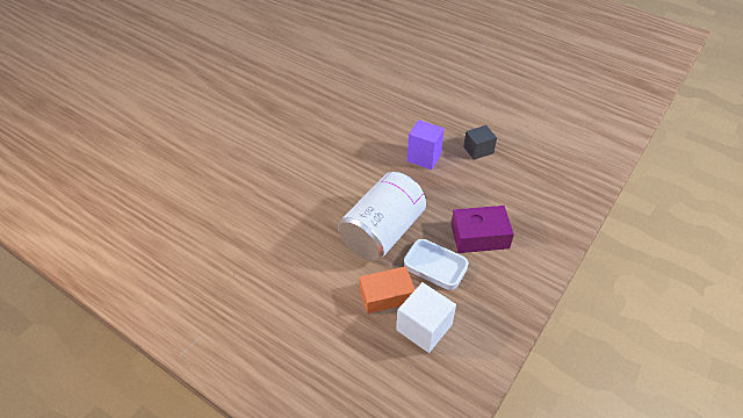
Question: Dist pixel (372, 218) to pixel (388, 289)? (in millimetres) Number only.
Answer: 91

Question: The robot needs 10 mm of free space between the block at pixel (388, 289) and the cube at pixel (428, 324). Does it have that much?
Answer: nope

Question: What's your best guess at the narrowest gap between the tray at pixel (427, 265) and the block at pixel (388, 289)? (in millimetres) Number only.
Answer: 11

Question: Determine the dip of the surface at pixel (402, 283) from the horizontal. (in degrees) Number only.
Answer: 0

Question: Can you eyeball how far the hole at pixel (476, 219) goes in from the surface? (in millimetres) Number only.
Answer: 3

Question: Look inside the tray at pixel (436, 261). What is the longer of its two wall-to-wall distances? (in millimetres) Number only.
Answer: 73

